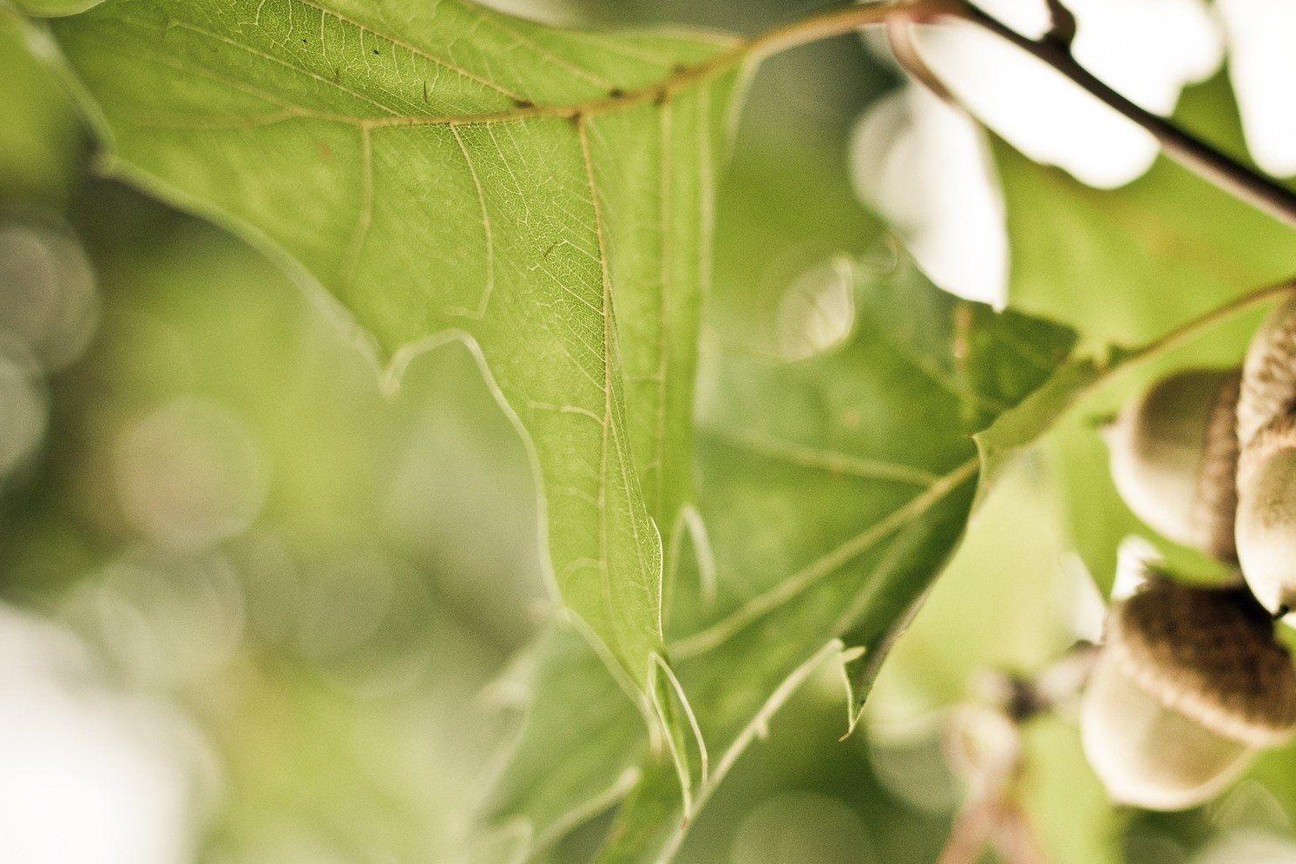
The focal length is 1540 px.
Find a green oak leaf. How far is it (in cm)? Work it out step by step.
Position in the image: (790, 557)
Edge pixels: (516, 858), (990, 311)
Size in the image = √((990 − 516)² + (858 − 311)²) = 724 px
True size ≈ 6.6 cm
Distance = focal length × true size / size in the image = 1540 × 6.6 / 724 = 14.0 cm
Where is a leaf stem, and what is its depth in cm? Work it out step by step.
Position in the image: (838, 23)
Edge pixels: (743, 53), (941, 2)
Size in the image = √((941 − 743)² + (53 − 2)²) = 204 px
True size ≈ 1.8 cm
Distance = focal length × true size / size in the image = 1540 × 1.8 / 204 = 13.6 cm
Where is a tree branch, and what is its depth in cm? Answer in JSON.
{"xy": [1279, 193], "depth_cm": 12.2}
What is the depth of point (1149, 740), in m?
0.130
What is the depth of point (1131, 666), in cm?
13.0
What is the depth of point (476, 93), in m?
0.116
